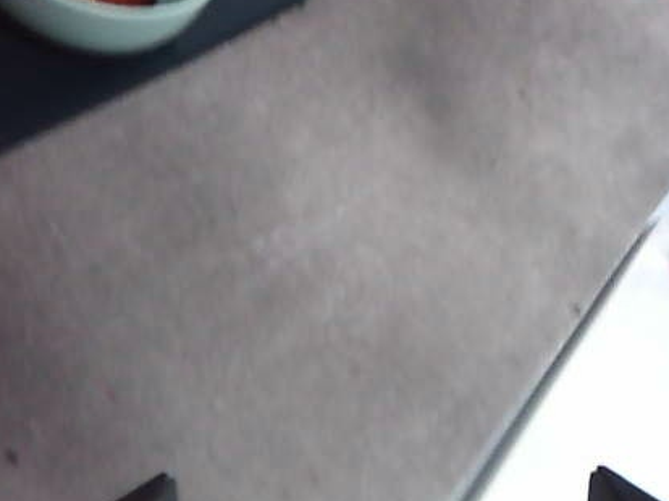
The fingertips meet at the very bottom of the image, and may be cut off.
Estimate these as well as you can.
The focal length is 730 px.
The fingertips would come level with the bowl at (139, 26) after a forward move of 0.24 m.
